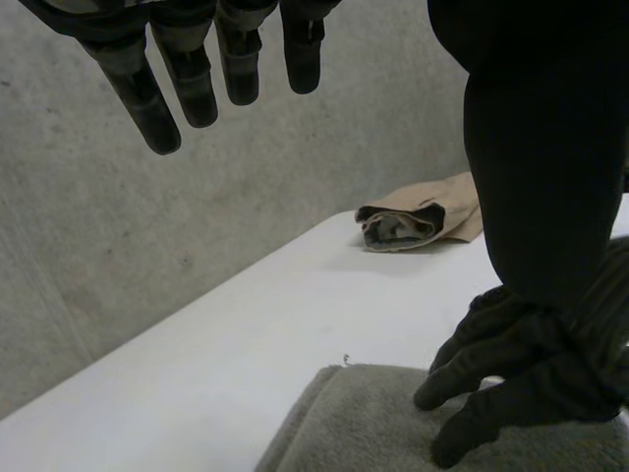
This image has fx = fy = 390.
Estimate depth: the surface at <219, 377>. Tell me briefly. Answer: 461 mm, roughly.
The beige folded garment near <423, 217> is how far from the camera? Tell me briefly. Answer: Looks like 591 mm.
